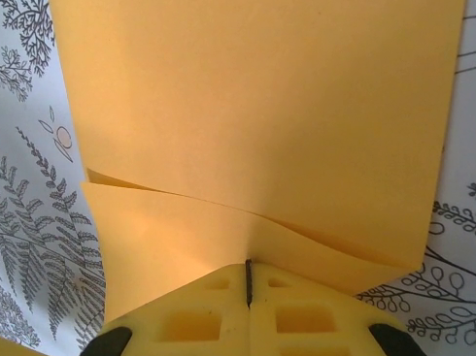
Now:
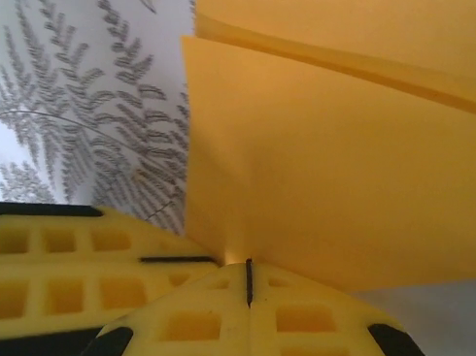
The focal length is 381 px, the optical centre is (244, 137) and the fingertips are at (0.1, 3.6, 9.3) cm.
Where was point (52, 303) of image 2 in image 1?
out of view
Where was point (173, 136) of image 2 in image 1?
[100, 252]
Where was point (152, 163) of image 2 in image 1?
[89, 272]
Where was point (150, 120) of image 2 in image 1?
[82, 239]
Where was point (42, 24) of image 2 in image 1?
out of view
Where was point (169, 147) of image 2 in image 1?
[99, 260]
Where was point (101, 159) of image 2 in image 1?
[51, 270]
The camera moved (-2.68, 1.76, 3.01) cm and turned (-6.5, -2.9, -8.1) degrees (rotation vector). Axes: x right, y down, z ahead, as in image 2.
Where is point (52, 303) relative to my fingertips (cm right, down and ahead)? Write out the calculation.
Same point in image 1: out of view, so can't triangulate
Estimated depth: about 7.9 cm
Right of the camera = (x - centre x) * depth / focal length = (52 - 244) * 7.9 / 381 = -4.0 cm
Down from the camera = (y - centre y) * depth / focal length = (303 - 137) * 7.9 / 381 = 3.4 cm
From the fingertips = (right, down, depth) - fingertips = (-4.0, 3.4, 7.9) - (0.1, 3.6, 9.3) = (-4.1, -0.2, -1.4) cm
Would closing now pinch that exact spot? maybe
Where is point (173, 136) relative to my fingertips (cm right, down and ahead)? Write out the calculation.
Same point in image 1: (100, 252)
Lens distortion: small
With the camera's turn undone = (100, 252) rotated by (6.5, 2.9, 8.1) degrees = (114, 186)
Disparity in x = 114 - 173 = -59 px
Pixels from centre = 114 - 244 = -130 px
Depth = (focal length * move right - pixels from centre * move ahead) / disparity = (381 * (-2.68) - (-130) * 3.01) / (-59) = (-1021.08 - (-391.3)) / (-59) = -629.78 / (-59) = 10.7 cm
Right of the camera = (x - centre x) * depth / focal length = (173 - 244) * 10.7 / 381 = -2.0 cm
Down from the camera = (y - centre y) * depth / focal length = (136 - 137) * 10.7 / 381 = 0.0 cm
From the fingertips = (right, down, depth) - fingertips = (-2.0, 0.0, 10.7) - (0.1, 3.6, 9.3) = (-2.1, -3.6, 1.4) cm
Would closing now pinch that exact spot? no
